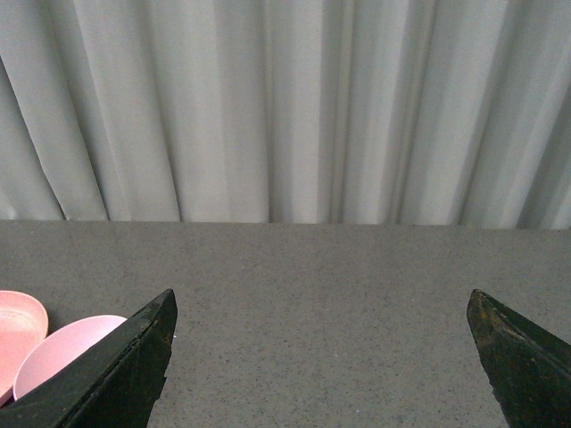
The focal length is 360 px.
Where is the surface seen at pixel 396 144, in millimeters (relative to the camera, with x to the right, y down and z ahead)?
(194, -129, 622)

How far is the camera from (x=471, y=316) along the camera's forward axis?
0.323ft

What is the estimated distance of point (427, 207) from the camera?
69.7 cm

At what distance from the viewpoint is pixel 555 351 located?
74 mm

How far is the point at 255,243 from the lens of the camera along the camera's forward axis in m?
0.631

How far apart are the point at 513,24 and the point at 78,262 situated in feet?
2.569

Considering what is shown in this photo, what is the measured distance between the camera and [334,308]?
492 millimetres

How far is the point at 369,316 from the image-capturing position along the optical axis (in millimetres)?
481

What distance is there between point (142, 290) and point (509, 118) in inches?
26.36

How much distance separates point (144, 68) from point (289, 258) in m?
0.377

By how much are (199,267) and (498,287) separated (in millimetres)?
462

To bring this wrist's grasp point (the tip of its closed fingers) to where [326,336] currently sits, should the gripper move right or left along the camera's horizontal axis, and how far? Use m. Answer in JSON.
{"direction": "right", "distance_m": 0.044}

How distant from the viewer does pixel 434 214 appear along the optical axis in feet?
2.295

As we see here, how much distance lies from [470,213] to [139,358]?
30.31 inches

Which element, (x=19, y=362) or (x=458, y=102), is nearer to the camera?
(x=19, y=362)

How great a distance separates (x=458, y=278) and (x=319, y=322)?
240 millimetres

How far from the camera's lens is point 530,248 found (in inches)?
24.36

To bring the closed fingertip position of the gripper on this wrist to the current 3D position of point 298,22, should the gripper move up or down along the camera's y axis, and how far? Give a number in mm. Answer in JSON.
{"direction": "up", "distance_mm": 310}

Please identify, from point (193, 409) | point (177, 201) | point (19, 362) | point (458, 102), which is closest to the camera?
point (193, 409)

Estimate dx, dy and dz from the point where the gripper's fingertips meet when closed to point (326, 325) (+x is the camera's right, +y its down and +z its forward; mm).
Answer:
(46, 119, 369)

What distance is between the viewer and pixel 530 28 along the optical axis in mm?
542

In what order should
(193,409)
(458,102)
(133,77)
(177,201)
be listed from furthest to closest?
(177,201), (458,102), (133,77), (193,409)

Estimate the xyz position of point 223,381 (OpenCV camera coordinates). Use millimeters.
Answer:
(-71, 184, 399)

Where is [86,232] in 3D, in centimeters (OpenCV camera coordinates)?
(-37.6, 2.6, 66.6)

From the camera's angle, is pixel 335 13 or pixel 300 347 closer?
pixel 300 347

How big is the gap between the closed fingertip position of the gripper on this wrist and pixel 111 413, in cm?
5.5

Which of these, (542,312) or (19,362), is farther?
(542,312)
